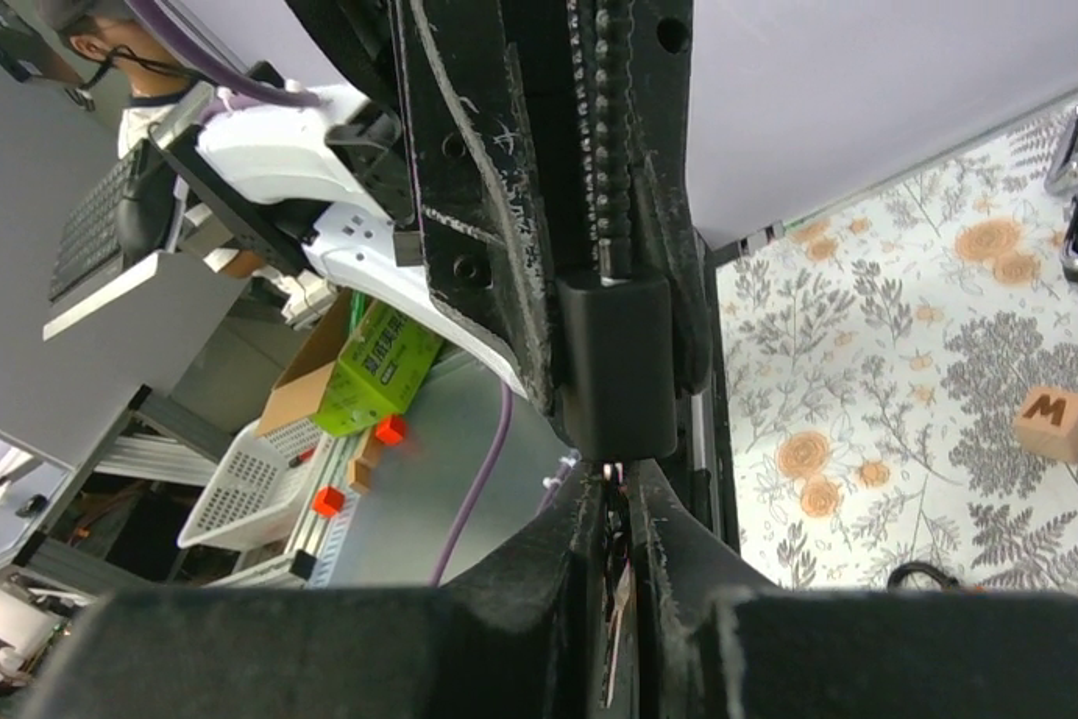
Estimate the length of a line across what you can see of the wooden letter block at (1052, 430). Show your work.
True size ~ 3.8 cm
Edge pixels: (1046, 455), (1063, 390)
Size in pixels = sqrt((1063 - 1046)**2 + (455 - 390)**2) = 67 px
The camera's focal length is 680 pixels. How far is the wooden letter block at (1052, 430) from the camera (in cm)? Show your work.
Distance = focal length * true size / size in pixels = 680 * 3.8 / 67 = 38.6 cm
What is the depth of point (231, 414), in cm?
243.4
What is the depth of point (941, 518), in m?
0.403
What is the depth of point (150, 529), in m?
2.333
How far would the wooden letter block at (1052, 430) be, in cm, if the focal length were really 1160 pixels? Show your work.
Distance = focal length * true size / size in pixels = 1160 * 3.8 / 67 = 65.8 cm
